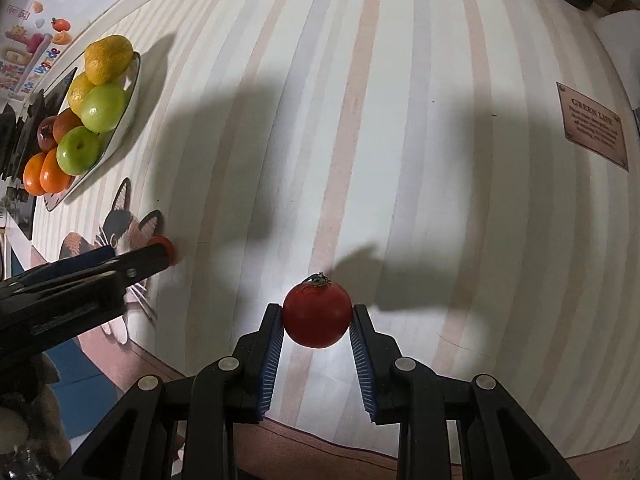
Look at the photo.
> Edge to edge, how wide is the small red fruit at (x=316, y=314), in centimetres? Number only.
3.0
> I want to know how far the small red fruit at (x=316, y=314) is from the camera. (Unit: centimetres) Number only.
11.0
